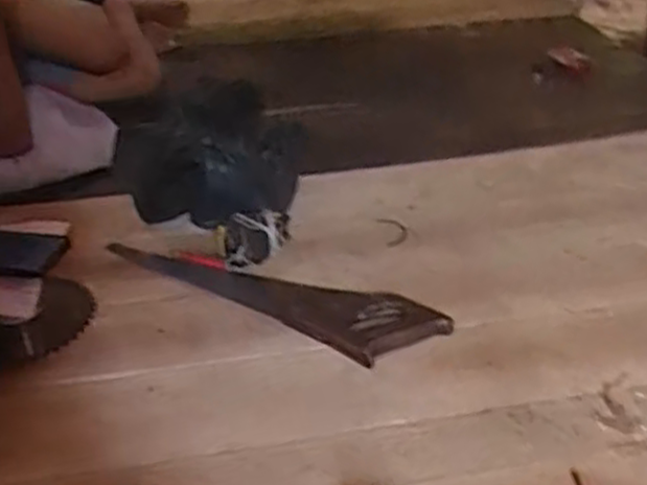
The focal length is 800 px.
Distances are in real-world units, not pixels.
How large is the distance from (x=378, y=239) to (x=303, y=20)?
3.291 feet

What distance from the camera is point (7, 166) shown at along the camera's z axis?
49.13 inches

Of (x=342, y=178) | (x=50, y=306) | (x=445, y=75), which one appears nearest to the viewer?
(x=50, y=306)

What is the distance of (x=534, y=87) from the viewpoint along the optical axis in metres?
1.557

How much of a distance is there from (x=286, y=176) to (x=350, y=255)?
19.6cm

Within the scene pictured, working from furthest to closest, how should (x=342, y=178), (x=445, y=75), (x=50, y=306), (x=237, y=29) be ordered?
(x=237, y=29) → (x=445, y=75) → (x=342, y=178) → (x=50, y=306)

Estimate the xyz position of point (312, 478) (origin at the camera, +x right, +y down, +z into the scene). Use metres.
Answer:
(-0.011, 0.229, 0.780)

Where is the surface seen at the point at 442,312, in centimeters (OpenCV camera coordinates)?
(14.5, 8.4, 96.8)

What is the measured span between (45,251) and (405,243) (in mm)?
466

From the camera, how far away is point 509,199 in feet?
3.796

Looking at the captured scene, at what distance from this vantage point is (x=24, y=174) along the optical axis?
1265mm

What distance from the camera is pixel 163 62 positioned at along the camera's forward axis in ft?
5.641

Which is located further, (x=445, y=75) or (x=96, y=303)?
(x=445, y=75)

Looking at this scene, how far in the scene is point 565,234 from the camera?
1.084 metres

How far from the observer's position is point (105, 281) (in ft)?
3.564

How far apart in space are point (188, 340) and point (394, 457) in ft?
0.982

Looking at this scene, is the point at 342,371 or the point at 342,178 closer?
the point at 342,371

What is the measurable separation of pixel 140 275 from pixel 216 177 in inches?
7.01

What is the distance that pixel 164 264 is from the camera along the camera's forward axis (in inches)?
43.14

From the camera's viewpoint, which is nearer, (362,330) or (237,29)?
(362,330)

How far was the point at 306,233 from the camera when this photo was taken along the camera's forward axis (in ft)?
3.633

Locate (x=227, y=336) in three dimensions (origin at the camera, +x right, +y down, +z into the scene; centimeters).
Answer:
(-11.3, 11.1, 95.4)

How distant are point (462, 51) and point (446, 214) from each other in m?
0.486
